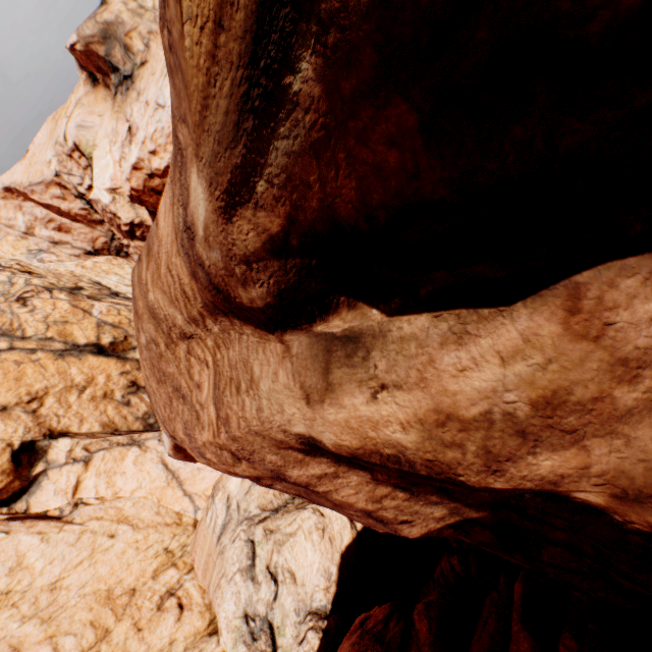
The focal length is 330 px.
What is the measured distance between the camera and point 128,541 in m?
16.5

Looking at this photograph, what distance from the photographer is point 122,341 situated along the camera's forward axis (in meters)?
25.8

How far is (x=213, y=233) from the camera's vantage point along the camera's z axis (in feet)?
11.1

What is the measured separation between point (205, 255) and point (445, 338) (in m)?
2.79

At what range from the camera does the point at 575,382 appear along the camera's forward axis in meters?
2.48

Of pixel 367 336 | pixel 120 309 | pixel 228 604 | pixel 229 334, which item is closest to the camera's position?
pixel 367 336

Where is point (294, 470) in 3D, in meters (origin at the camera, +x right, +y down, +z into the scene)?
(-0.50, 2.31, 5.21)

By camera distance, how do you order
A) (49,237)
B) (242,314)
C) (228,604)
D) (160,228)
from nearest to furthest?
1. (242,314)
2. (160,228)
3. (228,604)
4. (49,237)

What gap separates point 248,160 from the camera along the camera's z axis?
2.58 m

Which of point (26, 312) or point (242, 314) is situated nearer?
point (242, 314)

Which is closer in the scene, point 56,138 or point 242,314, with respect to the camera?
point 242,314

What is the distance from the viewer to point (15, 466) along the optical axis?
17.9 m

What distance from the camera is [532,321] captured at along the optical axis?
2543 millimetres

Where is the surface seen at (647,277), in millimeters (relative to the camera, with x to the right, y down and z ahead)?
(2267, -341, 2299)

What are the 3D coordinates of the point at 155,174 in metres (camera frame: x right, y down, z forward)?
(-11.90, -10.55, 22.73)

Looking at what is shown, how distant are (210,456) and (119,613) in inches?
568

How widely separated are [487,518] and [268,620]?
11634 mm

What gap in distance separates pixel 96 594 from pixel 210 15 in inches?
822

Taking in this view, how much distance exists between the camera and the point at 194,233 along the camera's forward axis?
13.1ft

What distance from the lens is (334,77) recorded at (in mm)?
1796

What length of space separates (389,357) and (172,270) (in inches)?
136

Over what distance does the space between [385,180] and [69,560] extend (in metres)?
21.7
